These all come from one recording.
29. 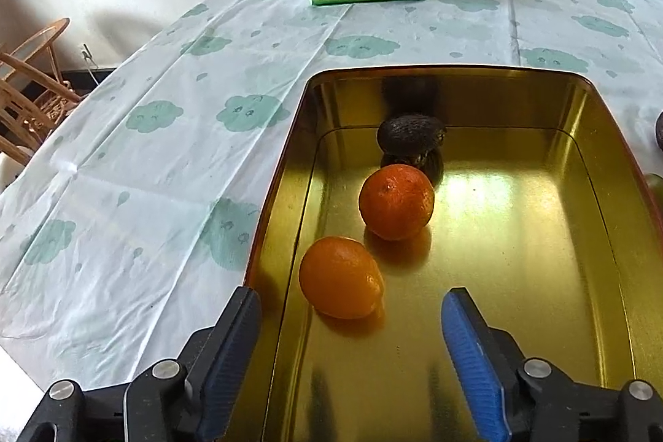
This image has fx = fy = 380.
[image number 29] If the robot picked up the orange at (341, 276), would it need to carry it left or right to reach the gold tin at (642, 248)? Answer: right
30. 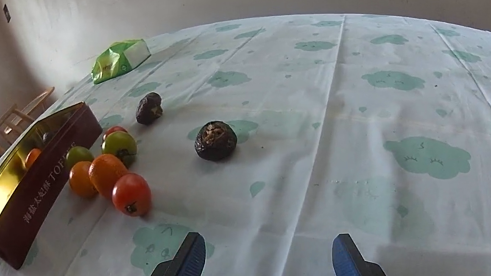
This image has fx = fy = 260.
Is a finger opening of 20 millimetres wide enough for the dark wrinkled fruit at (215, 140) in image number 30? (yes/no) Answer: no
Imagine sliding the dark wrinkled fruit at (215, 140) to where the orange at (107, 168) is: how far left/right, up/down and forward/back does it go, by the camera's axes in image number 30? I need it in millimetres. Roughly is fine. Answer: left by 90 millimetres, down by 23 millimetres and back by 20 millimetres
